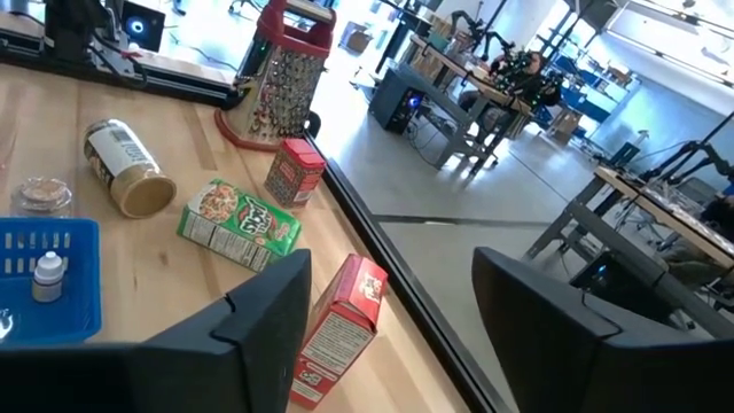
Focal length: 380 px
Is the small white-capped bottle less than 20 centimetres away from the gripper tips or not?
no
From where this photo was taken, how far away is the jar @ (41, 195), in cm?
31.2 centimetres
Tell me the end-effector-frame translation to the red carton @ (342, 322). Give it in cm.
2.8 centimetres left, 12.7 centimetres down, 13.6 centimetres forward
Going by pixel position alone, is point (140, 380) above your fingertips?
no
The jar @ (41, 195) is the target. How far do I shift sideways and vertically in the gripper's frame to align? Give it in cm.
28.4 centimetres left, 4.8 centimetres down
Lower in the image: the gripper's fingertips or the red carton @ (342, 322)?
the red carton @ (342, 322)
